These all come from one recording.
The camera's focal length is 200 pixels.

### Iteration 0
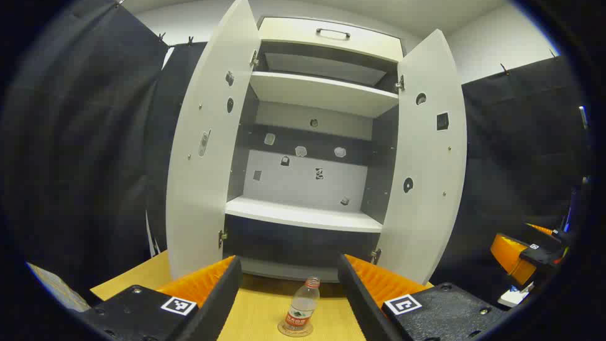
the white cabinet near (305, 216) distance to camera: 591 millimetres.
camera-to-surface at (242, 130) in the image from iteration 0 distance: 605 millimetres.
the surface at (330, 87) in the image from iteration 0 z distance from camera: 569 millimetres.

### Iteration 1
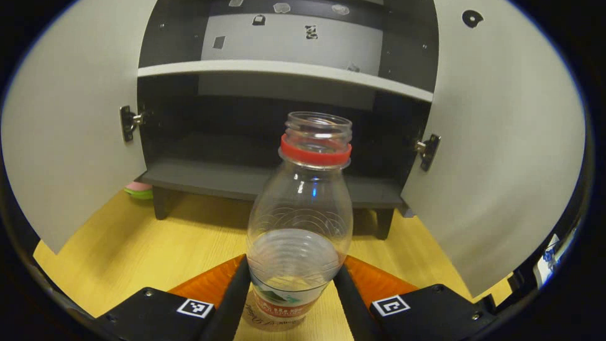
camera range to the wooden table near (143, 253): 235 millimetres.
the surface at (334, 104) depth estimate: 486 millimetres.

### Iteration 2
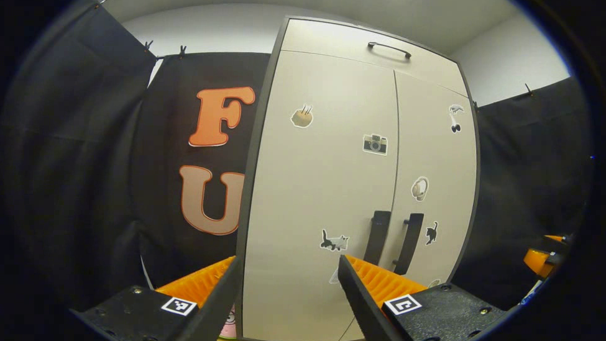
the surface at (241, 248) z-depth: 345 millimetres.
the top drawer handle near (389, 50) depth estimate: 437 millimetres.
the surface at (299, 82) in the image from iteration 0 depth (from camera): 564 millimetres.
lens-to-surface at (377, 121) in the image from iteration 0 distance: 766 millimetres.
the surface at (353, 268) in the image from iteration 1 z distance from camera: 113 millimetres.
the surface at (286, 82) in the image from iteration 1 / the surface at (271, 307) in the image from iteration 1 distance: 499 millimetres.
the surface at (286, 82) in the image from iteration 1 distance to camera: 453 millimetres.
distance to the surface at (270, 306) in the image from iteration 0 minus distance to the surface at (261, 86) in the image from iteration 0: -164 millimetres.
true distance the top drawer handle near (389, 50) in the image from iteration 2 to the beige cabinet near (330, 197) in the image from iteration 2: 501 millimetres.
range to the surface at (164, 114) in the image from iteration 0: 873 millimetres.
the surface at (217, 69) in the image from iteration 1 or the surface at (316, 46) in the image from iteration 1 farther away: The surface at (316, 46) in the image from iteration 1.
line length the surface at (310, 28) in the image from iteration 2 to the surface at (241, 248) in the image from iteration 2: 648 millimetres.
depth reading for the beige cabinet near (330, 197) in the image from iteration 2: 369 millimetres.
